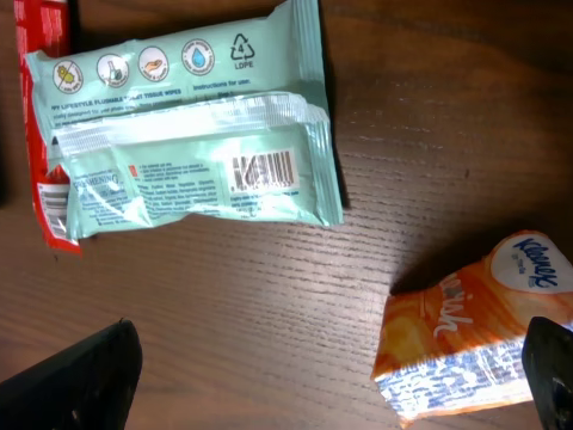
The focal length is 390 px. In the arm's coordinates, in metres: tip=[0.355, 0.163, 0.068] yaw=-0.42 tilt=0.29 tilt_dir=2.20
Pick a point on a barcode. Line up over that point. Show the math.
Barcode: at (260, 172)
Going straight down, the gripper lands at: (371, 243)
Gap right in the picture: about -0.042 m
Gap up in the picture: about 0.033 m
Picture right, in the arm's axes = (cos(yaw), sin(yaw)) = (cos(-0.42), sin(-0.42)) = (0.913, -0.408)
Picture up, in the arm's axes = (-sin(yaw), cos(yaw)) = (0.408, 0.913)
Move = gap right * picture right + gap up * picture up = -0.042 * (0.913, -0.408) + 0.033 * (0.408, 0.913) = (-0.025, 0.047) m
New position = tip + move = (0.355, 0.163) + (-0.025, 0.047) = (0.330, 0.210) m
Distance to move = sqrt((-0.025)^2 + 0.047^2) = 0.053 m
Lined up before the move (within 0.02 m)? 0.053 >= 0.02, so no
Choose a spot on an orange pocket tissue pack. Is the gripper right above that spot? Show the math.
Orange pocket tissue pack: at (449, 372)
Going straight down, the gripper lands at: (371, 243)
Gap right in the picture: about 0.033 m
Gap up in the picture: about -0.019 m
Picture right, in the arm's axes = (cos(yaw), sin(yaw)) = (cos(-0.42), sin(-0.42)) = (0.913, -0.408)
Picture up, in the arm's axes = (-sin(yaw), cos(yaw)) = (0.408, 0.913)
Move = gap right * picture right + gap up * picture up = 0.033 * (0.913, -0.408) + (-0.019) * (0.408, 0.913) = (0.022, -0.031) m
New position = tip + move = (0.355, 0.163) + (0.022, -0.031) = (0.377, 0.132) m
Distance to move = sqrt(0.022^2 + (-0.031)^2) = 0.038 m
Lined up (within 0.02 m)? 0.038 >= 0.02, so no
